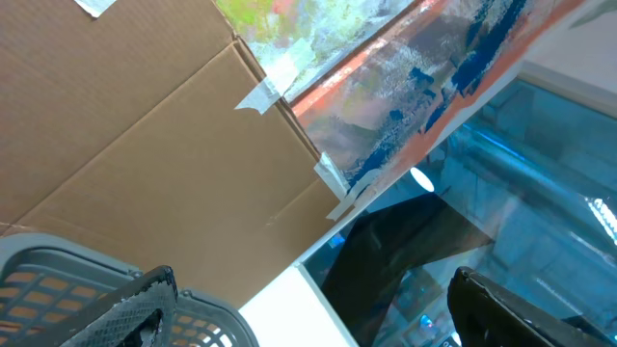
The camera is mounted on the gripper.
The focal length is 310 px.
how far left or right do the fingers have to go to be in line with the grey basket seen at (x=59, y=275)
Use cm.
Answer: 29.4 left
Forward gap along the approach axis between gripper tips and the grey basket seen at (x=59, y=275), in cm? Leave out the unit.
Answer: 20.2
